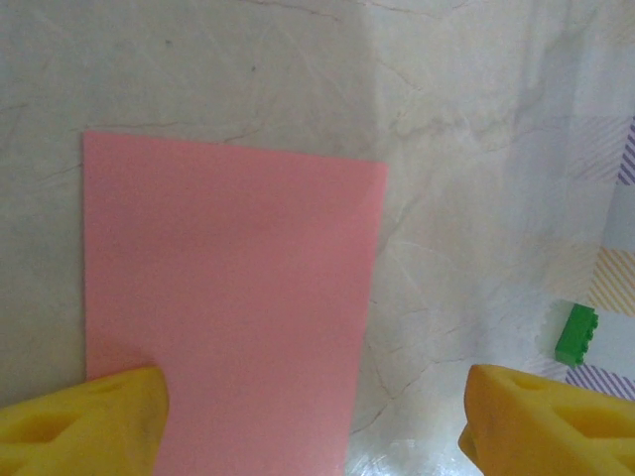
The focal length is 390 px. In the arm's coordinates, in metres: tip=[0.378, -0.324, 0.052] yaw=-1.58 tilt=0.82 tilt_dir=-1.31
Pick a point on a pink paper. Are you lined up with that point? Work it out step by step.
Pink paper: at (228, 297)
Spot straight below the gripper: (243, 344)
Error right in the picture ≈ -0.004 m
Error up in the picture ≈ 0.016 m
Picture right, in the arm's axes = (cos(yaw), sin(yaw)) = (cos(-1.58), sin(-1.58)) = (-0.009, -1.000)
Picture up, in the arm's axes = (-sin(yaw), cos(yaw)) = (1.000, -0.009)
Move = error right * picture right + error up * picture up = -0.004 * (-0.009, -1.000) + 0.016 * (1.000, -0.009) = (0.016, 0.004) m
Target = tip + move = (0.378, -0.324) + (0.016, 0.004) = (0.394, -0.320) m
Length of the move = sqrt(0.016^2 + 0.004^2) = 0.016 m
Lined up (within 0.02 m)? 0.016 < 0.02, so yes
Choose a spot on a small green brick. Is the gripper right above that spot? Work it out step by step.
Small green brick: at (575, 334)
Spot straight below the gripper: (243, 344)
Error right in the picture ≈ 0.421 m
Error up in the picture ≈ -0.155 m, after correcting for the viewing angle (in raw pixels, the point is above the landing spot)
Picture right, in the arm's axes = (cos(yaw), sin(yaw)) = (cos(-1.58), sin(-1.58)) = (-0.009, -1.000)
Picture up, in the arm's axes = (-sin(yaw), cos(yaw)) = (1.000, -0.009)
Move = error right * picture right + error up * picture up = 0.421 * (-0.009, -1.000) + (-0.155) * (1.000, -0.009) = (-0.159, -0.420) m
Target = tip + move = (0.378, -0.324) + (-0.159, -0.420) = (0.219, -0.744) m
Length of the move = sqrt((-0.159)^2 + (-0.420)^2) = 0.449 m
Lined up (within 0.02 m)? 0.449 >= 0.02, so no
